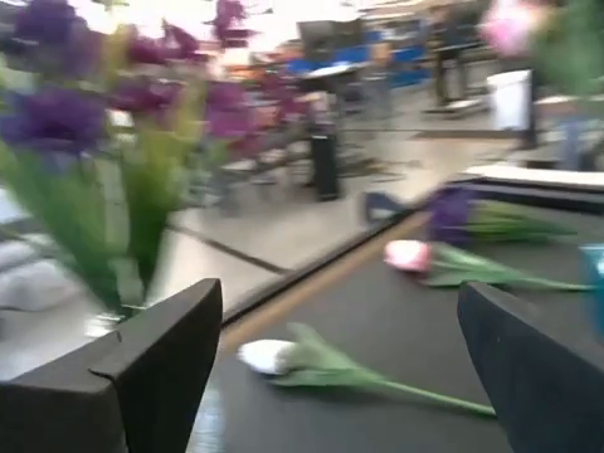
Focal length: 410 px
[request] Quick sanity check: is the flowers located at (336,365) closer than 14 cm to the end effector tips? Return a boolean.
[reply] False
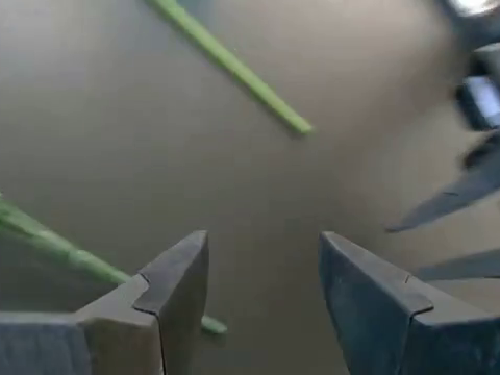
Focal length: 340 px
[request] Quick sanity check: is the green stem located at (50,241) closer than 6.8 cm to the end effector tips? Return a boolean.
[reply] False
